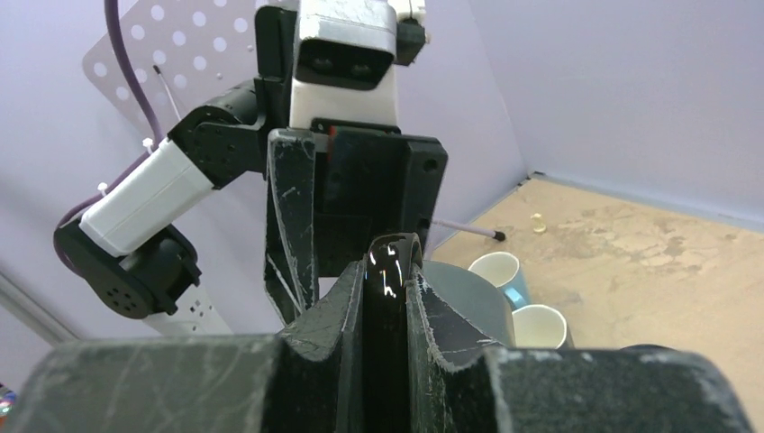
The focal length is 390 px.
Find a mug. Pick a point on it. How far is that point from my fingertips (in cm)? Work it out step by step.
Where the fingertips would meet: pixel (384, 291), depth ≈ 14.8 cm
Mug: pixel (497, 266), depth ≈ 60.4 cm
Forward = object depth - fingertip depth = 60.4 - 14.8 = 45.6 cm
Right of the fingertips ≈ 16.9 cm
Down from the fingertips ≈ 4.3 cm
Distance = sqrt(forward^2 + right^2 + down^2) = sqrt(45.6^2 + 16.9^2 + 4.3^2) = 48.8 cm
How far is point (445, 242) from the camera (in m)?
0.923
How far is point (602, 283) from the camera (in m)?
0.616
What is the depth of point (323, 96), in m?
0.198
